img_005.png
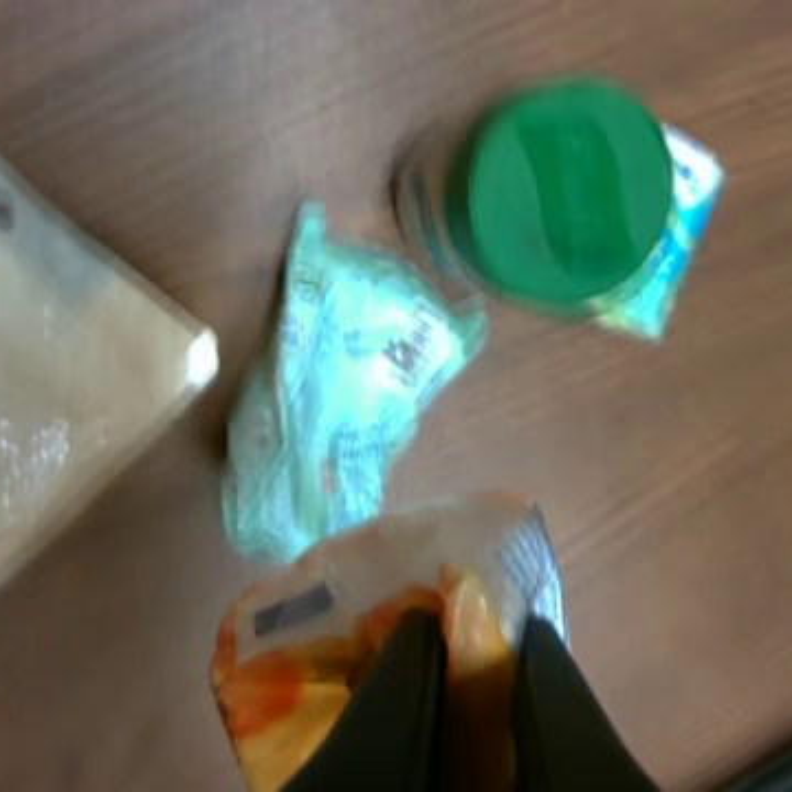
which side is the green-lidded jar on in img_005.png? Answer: right
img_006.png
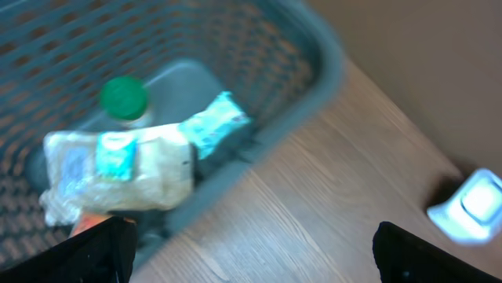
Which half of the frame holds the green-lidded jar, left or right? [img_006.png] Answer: left
